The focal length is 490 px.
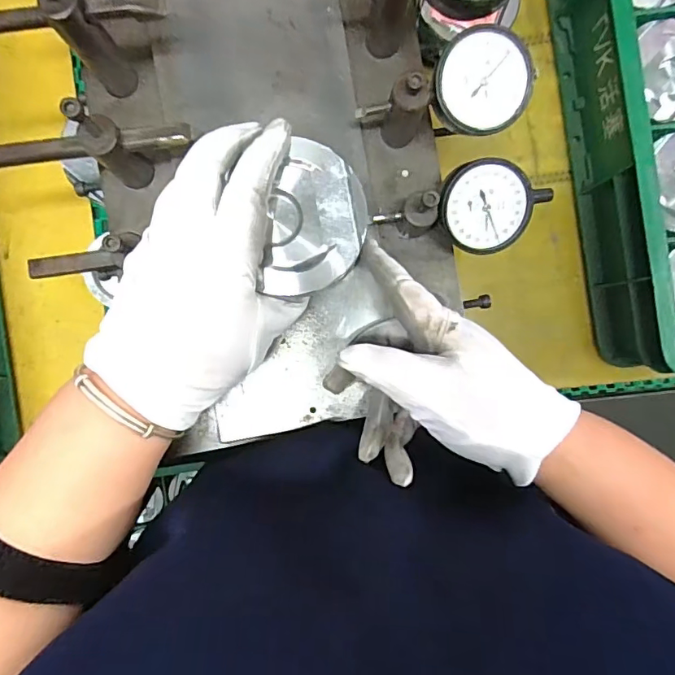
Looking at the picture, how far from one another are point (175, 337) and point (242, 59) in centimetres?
19.2

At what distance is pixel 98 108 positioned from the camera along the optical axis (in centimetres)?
32.3

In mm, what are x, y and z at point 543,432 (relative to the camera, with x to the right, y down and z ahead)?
(99, 46, 238)

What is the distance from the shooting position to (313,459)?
28.2 cm

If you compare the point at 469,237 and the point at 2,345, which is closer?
the point at 469,237

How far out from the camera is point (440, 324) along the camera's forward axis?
10.27 inches

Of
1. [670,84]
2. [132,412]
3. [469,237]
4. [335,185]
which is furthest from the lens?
[670,84]

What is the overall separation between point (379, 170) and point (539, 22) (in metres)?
0.305

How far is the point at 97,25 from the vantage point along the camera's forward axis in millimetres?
267

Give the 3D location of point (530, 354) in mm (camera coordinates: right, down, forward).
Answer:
(192, 17, 493)

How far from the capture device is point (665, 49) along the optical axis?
1.358 feet

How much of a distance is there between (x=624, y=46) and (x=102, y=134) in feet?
1.260

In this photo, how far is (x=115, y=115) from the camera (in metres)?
0.321

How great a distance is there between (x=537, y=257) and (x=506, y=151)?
0.110 meters

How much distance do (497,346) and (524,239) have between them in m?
0.258

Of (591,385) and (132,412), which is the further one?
(591,385)

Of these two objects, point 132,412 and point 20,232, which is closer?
point 132,412

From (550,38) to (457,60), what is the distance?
0.287 meters

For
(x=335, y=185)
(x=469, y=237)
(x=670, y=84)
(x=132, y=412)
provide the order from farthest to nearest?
(x=670, y=84), (x=469, y=237), (x=335, y=185), (x=132, y=412)

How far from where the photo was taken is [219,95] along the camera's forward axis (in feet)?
1.033

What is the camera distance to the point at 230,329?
0.241 m

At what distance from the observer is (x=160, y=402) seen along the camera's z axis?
0.239 meters

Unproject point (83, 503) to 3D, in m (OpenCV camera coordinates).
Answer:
(-0.119, 0.078, 0.232)
